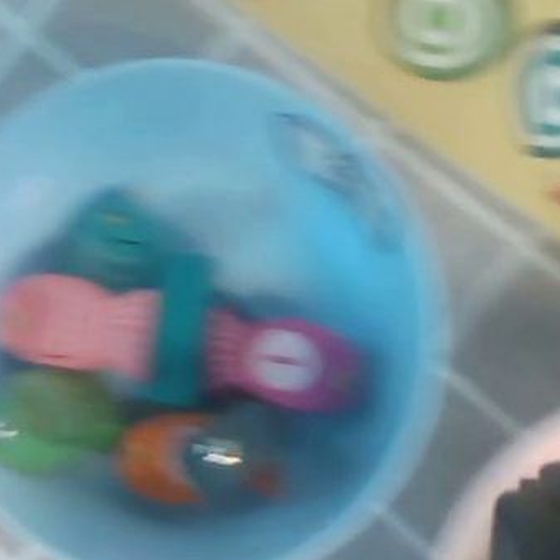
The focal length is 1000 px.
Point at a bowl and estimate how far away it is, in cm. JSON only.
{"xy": [266, 184], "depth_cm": 26.2}
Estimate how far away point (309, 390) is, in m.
0.25
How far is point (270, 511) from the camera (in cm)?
25.0
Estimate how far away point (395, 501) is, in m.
0.26
